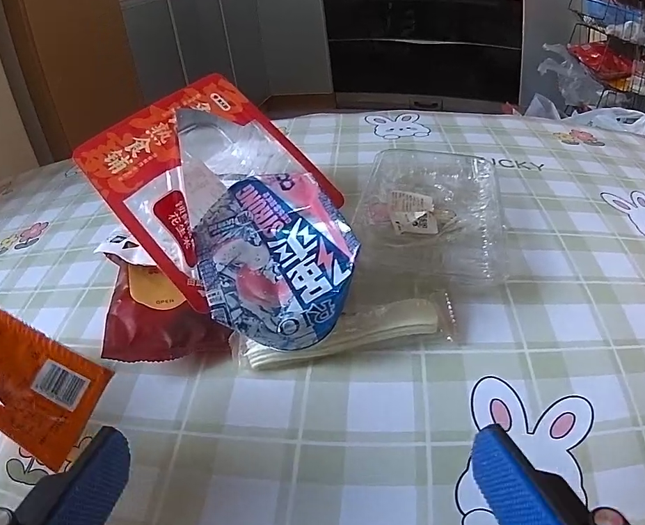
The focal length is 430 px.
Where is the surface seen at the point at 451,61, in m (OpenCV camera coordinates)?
(0.602, -0.950, 1.793)

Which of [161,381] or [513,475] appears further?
[161,381]

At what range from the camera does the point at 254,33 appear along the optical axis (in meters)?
1.817

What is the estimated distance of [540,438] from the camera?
0.189 metres

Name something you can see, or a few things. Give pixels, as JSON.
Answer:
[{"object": "clear tray", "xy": [434, 214]}]

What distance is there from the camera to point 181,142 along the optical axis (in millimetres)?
269

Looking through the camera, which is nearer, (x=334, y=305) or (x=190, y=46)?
(x=334, y=305)

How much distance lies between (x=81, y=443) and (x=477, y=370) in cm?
23.7

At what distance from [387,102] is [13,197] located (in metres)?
1.801

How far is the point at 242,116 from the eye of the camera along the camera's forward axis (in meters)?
0.288

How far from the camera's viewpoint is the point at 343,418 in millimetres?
213

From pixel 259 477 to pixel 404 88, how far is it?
6.715 ft

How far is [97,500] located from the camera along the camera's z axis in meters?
0.080

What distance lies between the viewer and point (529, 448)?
0.186 meters

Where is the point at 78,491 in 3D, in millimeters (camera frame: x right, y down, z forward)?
(-54, 49, 73)

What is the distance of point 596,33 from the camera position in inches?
48.74

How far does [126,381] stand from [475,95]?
6.683ft

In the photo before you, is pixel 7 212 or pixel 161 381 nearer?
pixel 161 381
